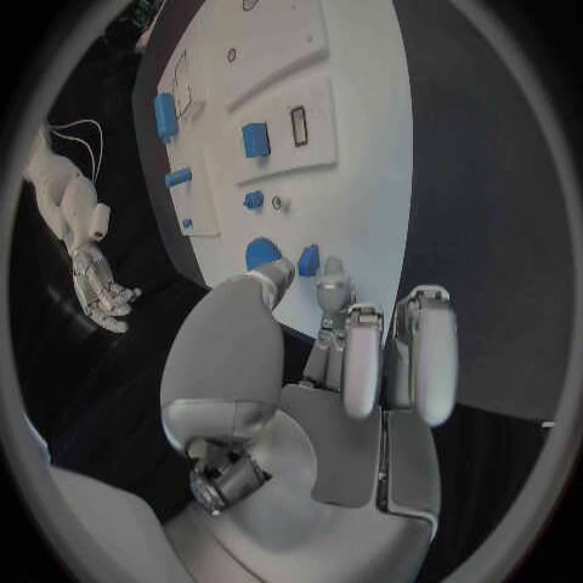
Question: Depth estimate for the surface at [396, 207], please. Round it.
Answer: About 10 centimeters.

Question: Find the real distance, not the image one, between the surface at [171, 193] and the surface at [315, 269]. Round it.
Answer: About 31 centimeters.

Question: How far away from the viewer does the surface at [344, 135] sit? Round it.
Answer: About 9 centimeters.

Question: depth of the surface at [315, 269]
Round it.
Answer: About 15 centimeters.

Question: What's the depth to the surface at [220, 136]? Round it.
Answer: About 15 centimeters.

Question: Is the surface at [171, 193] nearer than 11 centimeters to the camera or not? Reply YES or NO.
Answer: NO.

